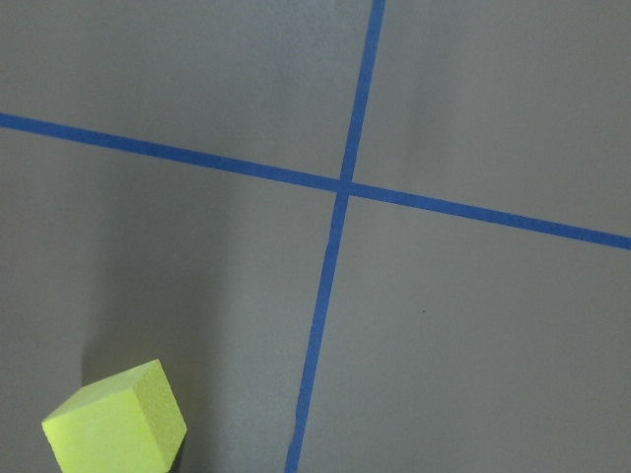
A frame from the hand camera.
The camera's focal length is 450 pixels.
depth reading for the spot at pixel (486, 76) - 14 inches
distance from the spot at pixel (364, 427) to the spot at pixel (594, 251) - 9 inches
the spot at pixel (270, 256)–the spot at pixel (152, 52) distance - 7 inches
the spot at pixel (305, 402) z-depth - 14 inches
sensor-to-spot at pixel (364, 427) distance - 14 inches
the spot at pixel (270, 256) depth from viewpoint - 14 inches
the spot at pixel (152, 52) depth - 13 inches
spatial distance the spot at pixel (270, 286) to the spot at pixel (486, 76) - 9 inches
